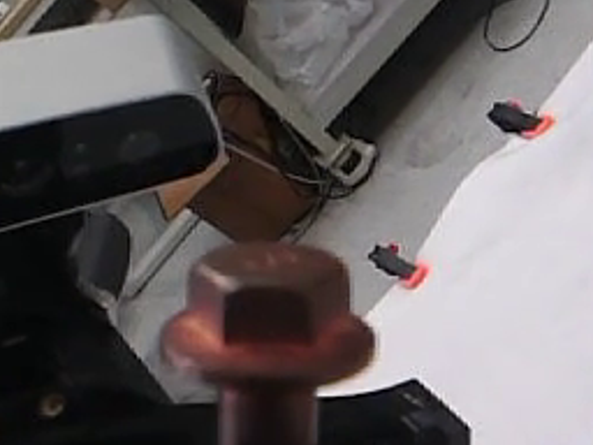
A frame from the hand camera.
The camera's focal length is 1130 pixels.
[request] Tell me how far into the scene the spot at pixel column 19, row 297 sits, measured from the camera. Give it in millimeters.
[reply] 180 mm
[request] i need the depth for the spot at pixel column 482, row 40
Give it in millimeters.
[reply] 2385 mm
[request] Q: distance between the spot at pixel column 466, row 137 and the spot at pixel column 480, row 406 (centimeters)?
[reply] 162.2 cm
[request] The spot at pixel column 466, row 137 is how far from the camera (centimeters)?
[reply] 219.0 cm
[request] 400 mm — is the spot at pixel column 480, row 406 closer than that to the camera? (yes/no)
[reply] no
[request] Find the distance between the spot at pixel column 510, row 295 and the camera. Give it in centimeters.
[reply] 64.2 cm
